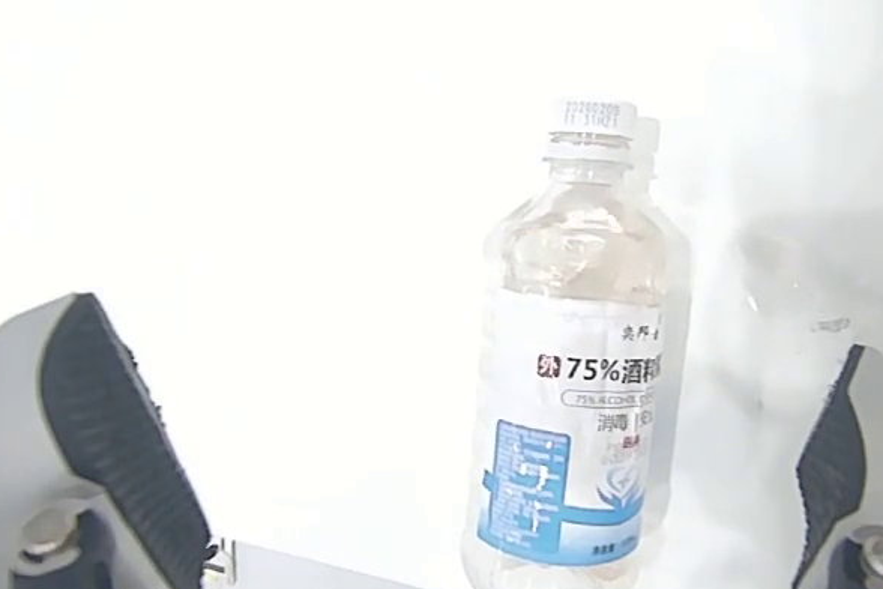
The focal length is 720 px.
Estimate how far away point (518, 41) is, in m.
0.28
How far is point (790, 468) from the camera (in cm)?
27.6
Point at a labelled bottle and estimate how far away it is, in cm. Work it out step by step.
Pixel: (575, 269)
Endpoints: (482, 353), (659, 367)
Apparent span = sqrt((659 - 482)^2 + (367 - 353)^2) = 178 px
Physical span: about 5.8 cm
Depth = focal length * physical span / apparent span = 720 * 5.8 / 178 = 23.5 cm
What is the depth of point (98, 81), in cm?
33.6
